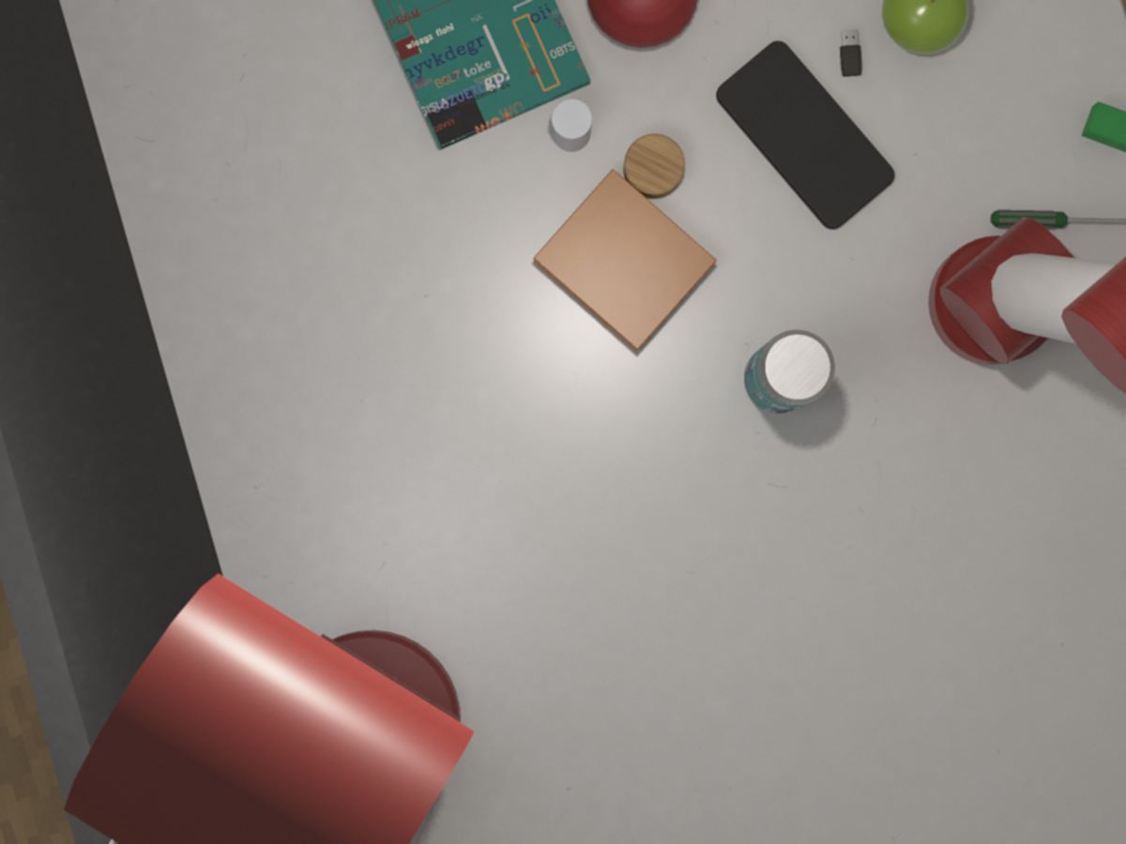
1. How far is the spot at [869, 189] from where the picture was taken?
5.3 ft
2. Please tell me the depth of the screwdriver located at [1043, 218] as seen from the camera.
5.3 ft
3. Give the 3D distance separating the cylinder located at [654, 165] and the screwdriver located at [1043, 218].
1.0 ft
